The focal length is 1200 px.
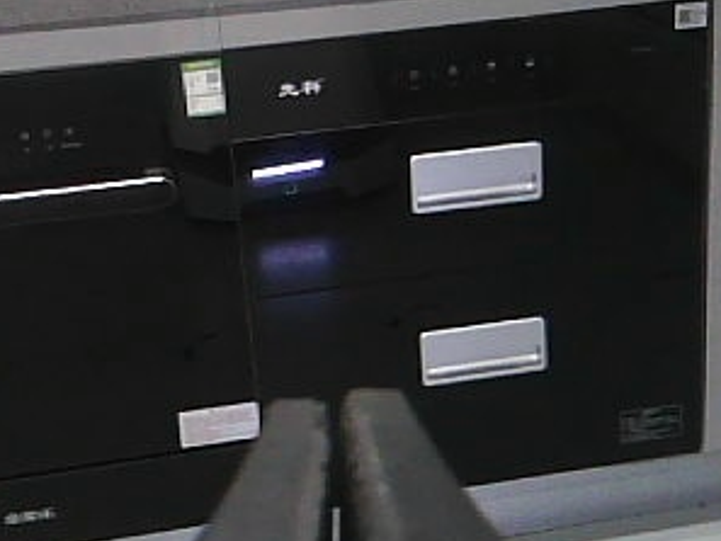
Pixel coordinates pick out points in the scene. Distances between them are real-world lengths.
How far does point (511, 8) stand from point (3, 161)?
60.1 centimetres

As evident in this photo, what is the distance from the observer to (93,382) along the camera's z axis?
145.9 cm

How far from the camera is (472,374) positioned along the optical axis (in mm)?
1559

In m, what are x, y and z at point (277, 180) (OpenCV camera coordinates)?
(-0.097, -0.104, 1.406)

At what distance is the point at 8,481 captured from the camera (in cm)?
149.3

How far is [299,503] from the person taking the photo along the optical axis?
9.5 centimetres

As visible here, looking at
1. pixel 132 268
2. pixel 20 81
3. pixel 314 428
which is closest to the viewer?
pixel 314 428

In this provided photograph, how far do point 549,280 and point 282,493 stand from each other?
1.448 m

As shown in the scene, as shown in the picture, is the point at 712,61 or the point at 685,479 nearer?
the point at 712,61

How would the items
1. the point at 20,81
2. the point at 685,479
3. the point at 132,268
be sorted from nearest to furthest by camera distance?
the point at 20,81
the point at 132,268
the point at 685,479

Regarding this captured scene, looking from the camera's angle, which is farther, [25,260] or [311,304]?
[311,304]

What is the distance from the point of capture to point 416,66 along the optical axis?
54.38 inches

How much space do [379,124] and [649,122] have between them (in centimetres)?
33.3

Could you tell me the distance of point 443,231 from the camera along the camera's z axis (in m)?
1.471

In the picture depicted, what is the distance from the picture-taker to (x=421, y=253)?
1478mm

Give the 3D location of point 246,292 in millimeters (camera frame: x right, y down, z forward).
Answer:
(-138, 27, 1453)

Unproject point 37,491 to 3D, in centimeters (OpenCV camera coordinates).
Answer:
(-39.8, 27.2, 150.6)

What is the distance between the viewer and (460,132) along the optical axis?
1423mm

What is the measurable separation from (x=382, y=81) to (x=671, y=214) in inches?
16.31

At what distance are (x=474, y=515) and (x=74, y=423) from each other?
143.9 cm

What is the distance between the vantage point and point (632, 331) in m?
1.574

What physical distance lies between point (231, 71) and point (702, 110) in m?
0.575

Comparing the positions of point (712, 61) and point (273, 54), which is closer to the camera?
point (273, 54)
